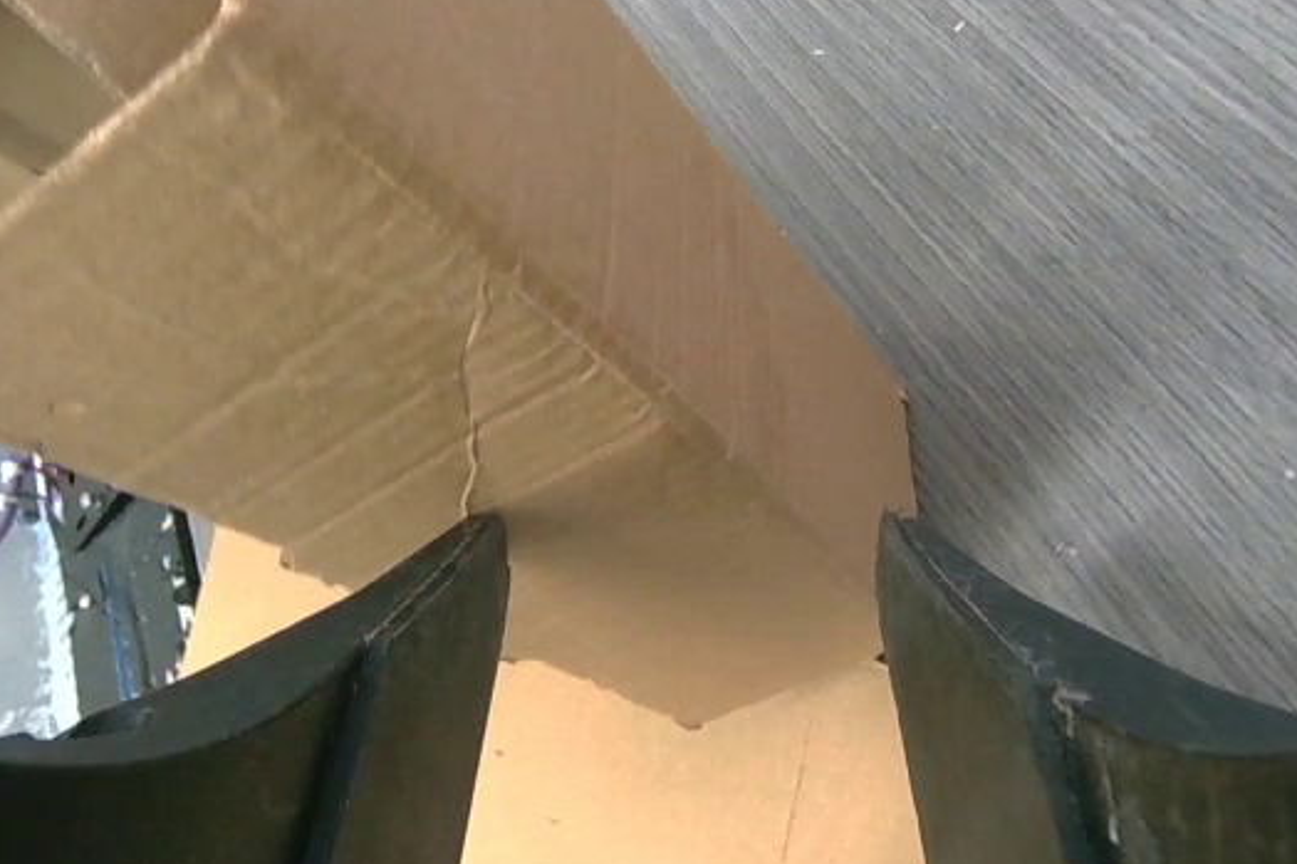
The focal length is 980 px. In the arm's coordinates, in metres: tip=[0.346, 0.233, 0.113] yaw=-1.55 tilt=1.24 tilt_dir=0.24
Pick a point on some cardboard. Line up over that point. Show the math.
Cardboard: pixel (409, 261)
Spot straight below the gripper: (715, 539)
Offset right in the image ≈ 0.004 m
Offset up in the image ≈ 0.020 m
Image right, in the arm's axes = (cos(yaw), sin(yaw)) = (cos(-1.55), sin(-1.55)) = (0.021, -1.000)
Image up, in the arm's axes = (-sin(yaw), cos(yaw)) = (1.000, 0.021)
Move = offset right × image right + offset up × image up = 0.004 × (0.021, -1.000) + 0.020 × (1.000, 0.021) = (0.020, -0.004) m
New position = tip + move = (0.346, 0.233) + (0.020, -0.004) = (0.366, 0.229) m
Distance to move = √(0.020² + (-0.004)²) = 0.02040 m
Lined up to begin with (within 0.02 m)? 0.02040 ≥ 0.02, so no
